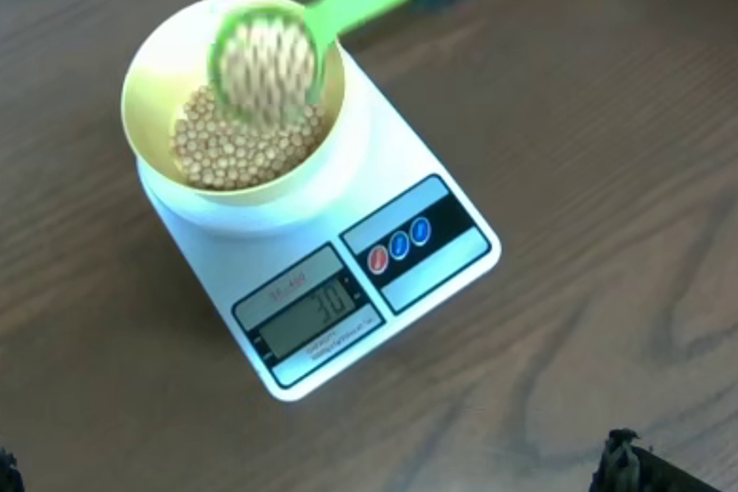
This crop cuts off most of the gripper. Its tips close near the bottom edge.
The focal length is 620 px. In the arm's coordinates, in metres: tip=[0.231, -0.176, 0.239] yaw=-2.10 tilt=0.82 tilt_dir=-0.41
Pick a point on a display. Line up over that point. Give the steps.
Display: at (324, 307)
Spot straight below the gripper: (361, 490)
Gap right in the picture ≈ -0.018 m
Gap up in the picture ≈ 0.095 m
Picture right, in the arm's axes = (cos(yaw), sin(yaw)) = (cos(-2.10), sin(-2.10)) = (-0.505, -0.863)
Picture up, in the arm's axes = (-sin(yaw), cos(yaw)) = (0.863, -0.505)
Move = gap right × picture right + gap up × picture up = -0.018 × (-0.505, -0.863) + 0.095 × (0.863, -0.505) = (0.091, -0.032) m
Goal = tip + move = (0.231, -0.176) + (0.091, -0.032) = (0.322, -0.208) m
Distance to move = √(0.091² + (-0.032)²) = 0.096 m
Lined up to begin with (within 0.02 m)? 0.096 ≥ 0.02, so no
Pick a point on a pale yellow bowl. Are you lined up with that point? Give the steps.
Pale yellow bowl: at (167, 70)
Spot straight below the gripper: (361, 490)
Gap right in the picture ≈ -0.103 m
Gap up in the picture ≈ 0.220 m
Picture right, in the arm's axes = (cos(yaw), sin(yaw)) = (cos(-2.10), sin(-2.10)) = (-0.505, -0.863)
Picture up, in the arm's axes = (-sin(yaw), cos(yaw)) = (0.863, -0.505)
Move = gap right × picture right + gap up × picture up = -0.103 × (-0.505, -0.863) + 0.220 × (0.863, -0.505) = (0.242, -0.022) m
Goal = tip + move = (0.231, -0.176) + (0.242, -0.022) = (0.473, -0.198) m
Distance to move = √(0.242² + (-0.022)²) = 0.243 m
Lined up (within 0.02 m)? 0.243 ≥ 0.02, so no
